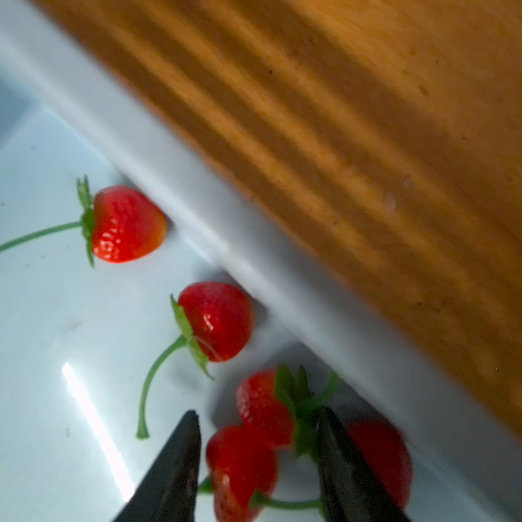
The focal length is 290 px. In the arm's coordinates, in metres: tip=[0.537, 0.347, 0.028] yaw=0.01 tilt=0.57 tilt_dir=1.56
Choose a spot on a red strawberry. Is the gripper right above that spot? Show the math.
Red strawberry: pixel (380, 443)
Going straight down, the gripper lands at: (249, 426)
Offset right in the picture ≈ 0.039 m
Offset up in the picture ≈ -0.001 m
Picture right, in the arm's axes = (cos(yaw), sin(yaw)) = (cos(0.01), sin(0.01)) = (1.000, 0.010)
Picture up, in the arm's axes = (-sin(yaw), cos(yaw)) = (-0.010, 1.000)
Move = offset right · picture right + offset up · picture up = 0.039 · (1.000, 0.010) + (-0.001) · (-0.010, 1.000) = (0.039, -0.001) m
New position = tip + move = (0.537, 0.347) + (0.039, -0.001) = (0.576, 0.346) m
Distance to move = √(0.039² + (-0.001)²) = 0.039 m
Lined up (within 0.02 m)? 0.039 ≥ 0.02, so no
